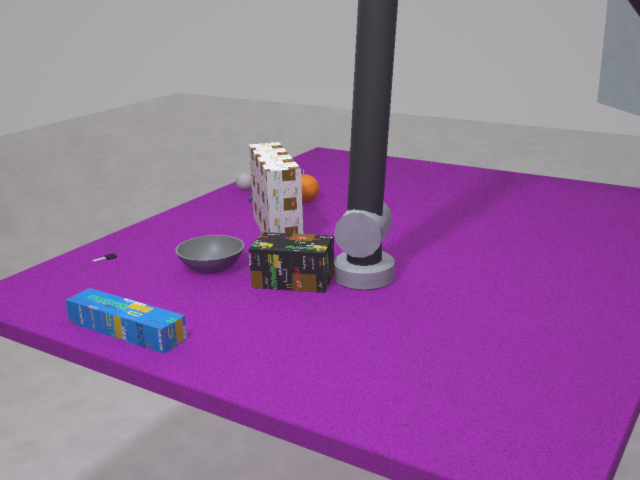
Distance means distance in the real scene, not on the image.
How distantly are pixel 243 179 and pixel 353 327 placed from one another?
690mm

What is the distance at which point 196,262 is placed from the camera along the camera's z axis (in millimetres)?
1235

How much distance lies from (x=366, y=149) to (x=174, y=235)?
19.37 inches

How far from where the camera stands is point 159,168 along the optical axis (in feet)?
15.914

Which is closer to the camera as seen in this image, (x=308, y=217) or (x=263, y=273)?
(x=263, y=273)

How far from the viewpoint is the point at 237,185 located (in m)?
1.691

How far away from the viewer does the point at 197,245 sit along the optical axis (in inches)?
52.22

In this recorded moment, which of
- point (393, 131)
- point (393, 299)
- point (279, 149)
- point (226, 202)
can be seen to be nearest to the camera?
point (393, 299)

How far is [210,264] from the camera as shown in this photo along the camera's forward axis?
123.7cm

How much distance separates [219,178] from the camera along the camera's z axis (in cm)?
459.8

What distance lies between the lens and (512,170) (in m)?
4.576

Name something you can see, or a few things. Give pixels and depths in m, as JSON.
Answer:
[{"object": "box", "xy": [127, 320], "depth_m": 1.042}]

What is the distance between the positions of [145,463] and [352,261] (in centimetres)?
115.2

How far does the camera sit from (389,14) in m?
1.058

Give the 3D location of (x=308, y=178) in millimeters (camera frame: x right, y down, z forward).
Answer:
(-24, -129, 1587)

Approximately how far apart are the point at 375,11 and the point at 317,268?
39.1 cm

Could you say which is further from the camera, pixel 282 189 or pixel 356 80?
pixel 282 189

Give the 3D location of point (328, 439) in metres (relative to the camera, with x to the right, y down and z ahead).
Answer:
(0.009, 0.222, 0.844)
